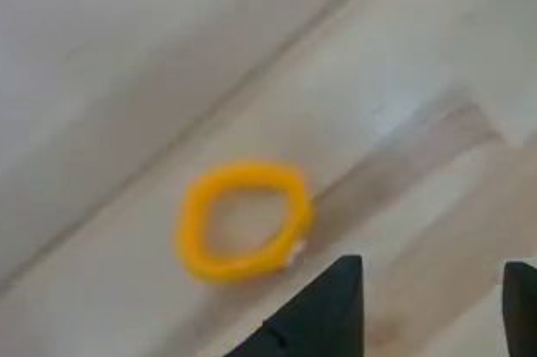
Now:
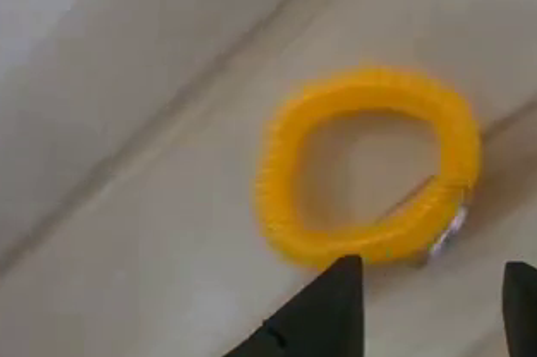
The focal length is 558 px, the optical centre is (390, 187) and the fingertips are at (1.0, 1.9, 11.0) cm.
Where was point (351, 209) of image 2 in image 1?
[234, 245]
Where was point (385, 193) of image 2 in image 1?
[255, 235]
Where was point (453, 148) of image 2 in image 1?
[300, 204]
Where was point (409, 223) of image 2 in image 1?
[271, 249]
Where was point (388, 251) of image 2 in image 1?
[259, 266]
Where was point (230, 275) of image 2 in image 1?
[158, 294]
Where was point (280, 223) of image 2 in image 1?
[193, 255]
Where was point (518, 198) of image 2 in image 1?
[337, 233]
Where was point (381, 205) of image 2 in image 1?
[253, 242]
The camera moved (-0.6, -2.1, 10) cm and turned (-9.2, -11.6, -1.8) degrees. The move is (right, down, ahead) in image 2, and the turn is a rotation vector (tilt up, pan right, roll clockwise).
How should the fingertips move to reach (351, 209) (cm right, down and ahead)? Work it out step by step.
Same point in image 1: (234, 245)
Lens distortion: small
Corrected for the turn = (234, 245) rotated by (9.2, 11.6, 1.8) degrees = (351, 151)
Disparity in y = 151 - 209 = -58 px
Pixels from centre = 151 - 187 = -36 px
Depth = (focal length * move down - pixels from centre * move ahead) / disparity = (558 * (-2.1) - (-36) * 10) / (-58) = (-1171.8 - (-360)) / (-58) = -811.8 / (-58) = 14.0 cm
Right of the camera = (x - centre x) * depth / focal length = (351 - 390) * 14.0 / 558 = -1.0 cm
Down from the camera = (y - centre y) * depth / focal length = (209 - 187) * 14.0 / 558 = 0.6 cm
Offset = (right, down, depth) - fingertips = (-1.0, 0.6, 14.0) - (1.0, 1.9, 11.0) = (-2.0, -1.3, 3.0) cm
Between the fingers? no
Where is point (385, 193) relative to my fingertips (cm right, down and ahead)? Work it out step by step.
Same point in image 1: (255, 235)
Lens distortion: small
Corrected for the turn = (255, 235) rotated by (9.2, 11.6, 1.8) degrees = (371, 142)
Disparity in y = 142 - 193 = -51 px
Pixels from centre = 142 - 187 = -45 px
Depth = (focal length * move down - pixels from centre * move ahead) / disparity = (558 * (-2.1) - (-45) * 10) / (-51) = (-1171.8 - (-450)) / (-51) = -721.8 / (-51) = 14.2 cm
Right of the camera = (x - centre x) * depth / focal length = (385 - 390) * 14.2 / 558 = -0.1 cm
Down from the camera = (y - centre y) * depth / focal length = (193 - 187) * 14.2 / 558 = 0.2 cm
Offset = (right, down, depth) - fingertips = (-0.1, 0.2, 14.2) - (1.0, 1.9, 11.0) = (-1.1, -1.7, 3.2) cm
Between the fingers? no
